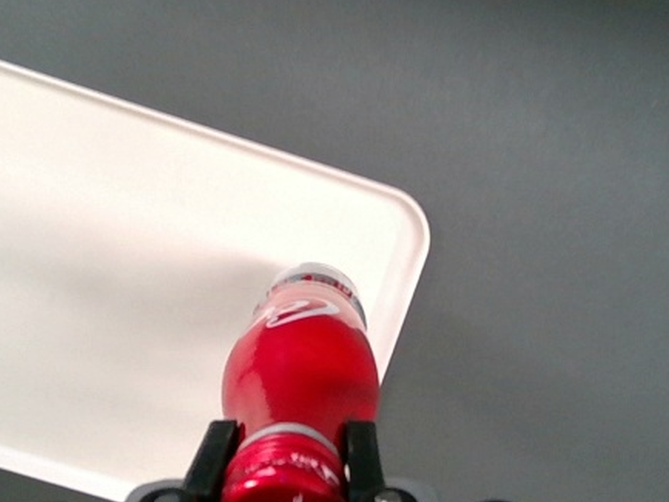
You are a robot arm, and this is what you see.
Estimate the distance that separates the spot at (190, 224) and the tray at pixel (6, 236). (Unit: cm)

11.9

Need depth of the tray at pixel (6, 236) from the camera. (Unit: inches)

14.9

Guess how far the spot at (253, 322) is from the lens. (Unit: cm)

18.7

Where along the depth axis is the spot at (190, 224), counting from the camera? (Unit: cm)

38.4

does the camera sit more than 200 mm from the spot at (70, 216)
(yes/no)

yes

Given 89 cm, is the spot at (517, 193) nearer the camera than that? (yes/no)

yes

